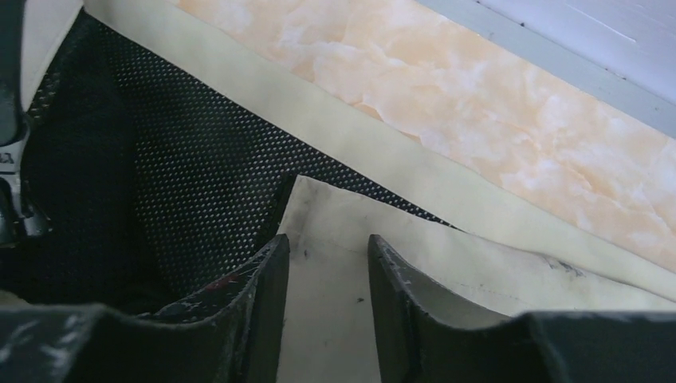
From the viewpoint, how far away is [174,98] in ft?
0.532

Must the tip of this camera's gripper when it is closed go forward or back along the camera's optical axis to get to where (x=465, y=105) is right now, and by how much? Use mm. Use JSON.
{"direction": "forward", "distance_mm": 20}

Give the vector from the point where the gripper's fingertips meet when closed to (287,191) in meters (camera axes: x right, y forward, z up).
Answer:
(-0.019, 0.008, 0.021)

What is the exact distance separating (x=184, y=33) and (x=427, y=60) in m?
0.122

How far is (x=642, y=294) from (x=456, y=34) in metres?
0.148

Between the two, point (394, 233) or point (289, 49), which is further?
point (289, 49)

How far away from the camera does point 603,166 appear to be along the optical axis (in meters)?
0.164

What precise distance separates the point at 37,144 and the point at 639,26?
0.917 ft

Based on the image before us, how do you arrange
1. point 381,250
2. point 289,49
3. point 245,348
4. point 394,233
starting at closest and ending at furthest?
point 245,348, point 381,250, point 394,233, point 289,49

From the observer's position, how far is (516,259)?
5.93 inches

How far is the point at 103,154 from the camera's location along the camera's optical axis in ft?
0.494

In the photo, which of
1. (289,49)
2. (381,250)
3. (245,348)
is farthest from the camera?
(289,49)

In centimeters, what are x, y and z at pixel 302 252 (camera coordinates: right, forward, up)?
(-1.5, 14.8, -2.5)

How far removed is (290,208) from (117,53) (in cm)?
11.5

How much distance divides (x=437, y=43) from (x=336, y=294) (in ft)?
0.437

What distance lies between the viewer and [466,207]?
0.517 feet

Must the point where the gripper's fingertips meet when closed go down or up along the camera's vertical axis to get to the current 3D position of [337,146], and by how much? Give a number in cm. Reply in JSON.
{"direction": "up", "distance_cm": 4.3}

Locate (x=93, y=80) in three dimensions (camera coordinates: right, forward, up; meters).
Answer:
(-0.113, 0.158, 0.052)

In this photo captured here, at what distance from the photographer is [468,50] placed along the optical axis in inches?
6.89

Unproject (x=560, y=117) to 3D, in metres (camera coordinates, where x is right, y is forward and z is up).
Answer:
(0.110, 0.169, 0.038)

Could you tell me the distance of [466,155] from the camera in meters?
0.164

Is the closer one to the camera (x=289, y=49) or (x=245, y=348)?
(x=245, y=348)

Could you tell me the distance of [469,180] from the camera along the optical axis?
0.161 m

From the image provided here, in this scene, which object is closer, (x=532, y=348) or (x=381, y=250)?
(x=532, y=348)

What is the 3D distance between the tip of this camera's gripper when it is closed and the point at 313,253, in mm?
8

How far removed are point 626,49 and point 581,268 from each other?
0.121 metres

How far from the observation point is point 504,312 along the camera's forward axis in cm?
14.4
